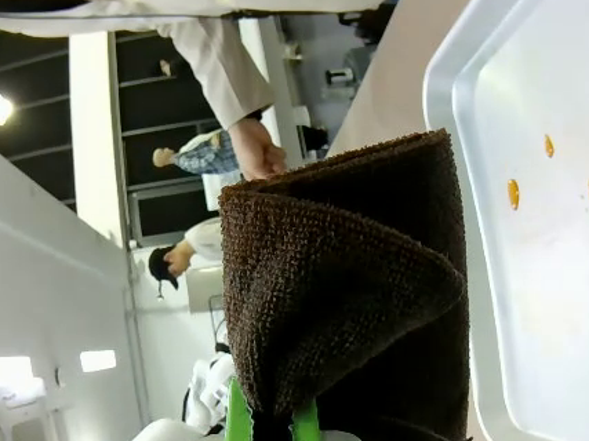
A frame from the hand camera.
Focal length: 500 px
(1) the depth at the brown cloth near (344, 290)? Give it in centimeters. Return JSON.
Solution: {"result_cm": 11.9}
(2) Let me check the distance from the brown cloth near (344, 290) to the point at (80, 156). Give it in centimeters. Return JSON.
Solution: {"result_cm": 572.4}
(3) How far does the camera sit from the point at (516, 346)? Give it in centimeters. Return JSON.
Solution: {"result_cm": 40.2}
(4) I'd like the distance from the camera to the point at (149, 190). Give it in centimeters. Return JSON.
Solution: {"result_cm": 582.9}
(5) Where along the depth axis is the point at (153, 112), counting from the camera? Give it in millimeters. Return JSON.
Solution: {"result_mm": 5764}
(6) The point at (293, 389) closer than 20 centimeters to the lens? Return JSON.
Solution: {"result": true}
